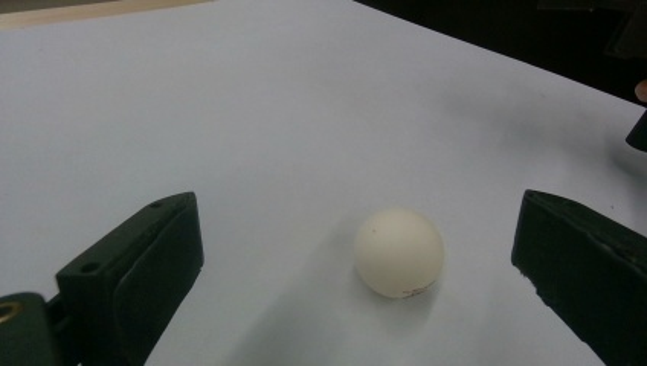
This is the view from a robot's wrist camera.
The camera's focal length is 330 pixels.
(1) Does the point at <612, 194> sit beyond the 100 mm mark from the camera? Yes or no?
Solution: Yes
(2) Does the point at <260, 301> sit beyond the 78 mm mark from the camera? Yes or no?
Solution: Yes
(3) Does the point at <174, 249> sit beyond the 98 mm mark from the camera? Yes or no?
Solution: No
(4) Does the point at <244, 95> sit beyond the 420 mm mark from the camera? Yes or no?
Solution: No
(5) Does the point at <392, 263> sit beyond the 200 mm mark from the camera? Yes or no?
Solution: No
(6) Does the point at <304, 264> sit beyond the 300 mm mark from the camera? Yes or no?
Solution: No
